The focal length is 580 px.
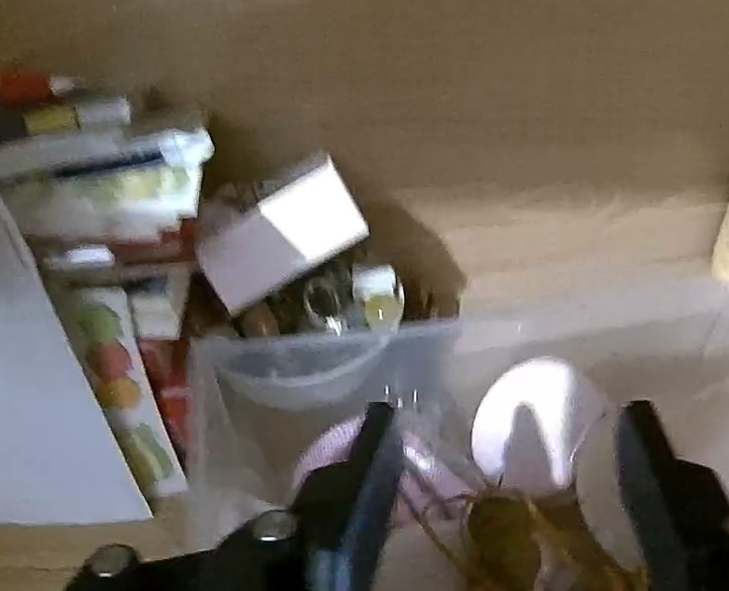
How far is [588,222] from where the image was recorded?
355mm

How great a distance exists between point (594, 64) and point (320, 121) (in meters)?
0.157

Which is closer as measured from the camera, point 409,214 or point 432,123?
point 432,123

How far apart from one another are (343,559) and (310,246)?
0.569 feet

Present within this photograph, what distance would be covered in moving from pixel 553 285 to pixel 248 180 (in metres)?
0.215

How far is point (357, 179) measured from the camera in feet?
1.013

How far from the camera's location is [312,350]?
0.749 ft

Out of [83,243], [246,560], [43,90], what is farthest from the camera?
[43,90]

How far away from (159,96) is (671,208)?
0.338 m

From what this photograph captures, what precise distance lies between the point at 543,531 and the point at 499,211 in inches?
8.65

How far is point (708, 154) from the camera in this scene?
1.114ft

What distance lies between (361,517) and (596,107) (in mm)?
295

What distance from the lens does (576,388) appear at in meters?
0.213

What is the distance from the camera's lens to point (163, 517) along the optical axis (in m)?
0.243

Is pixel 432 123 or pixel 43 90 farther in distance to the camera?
pixel 432 123

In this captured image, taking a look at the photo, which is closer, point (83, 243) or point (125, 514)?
point (83, 243)

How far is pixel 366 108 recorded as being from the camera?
0.285m

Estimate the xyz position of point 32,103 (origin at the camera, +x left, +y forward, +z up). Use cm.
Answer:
(15.7, 22.1, 8.1)

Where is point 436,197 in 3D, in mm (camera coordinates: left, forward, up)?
(-40, 324, 56)

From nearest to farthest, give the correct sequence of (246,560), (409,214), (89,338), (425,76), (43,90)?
(246,560), (89,338), (43,90), (425,76), (409,214)

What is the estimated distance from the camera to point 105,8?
228 mm

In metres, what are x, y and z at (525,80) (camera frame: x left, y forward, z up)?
(-0.084, 0.290, 0.118)

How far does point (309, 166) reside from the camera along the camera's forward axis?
0.861 feet
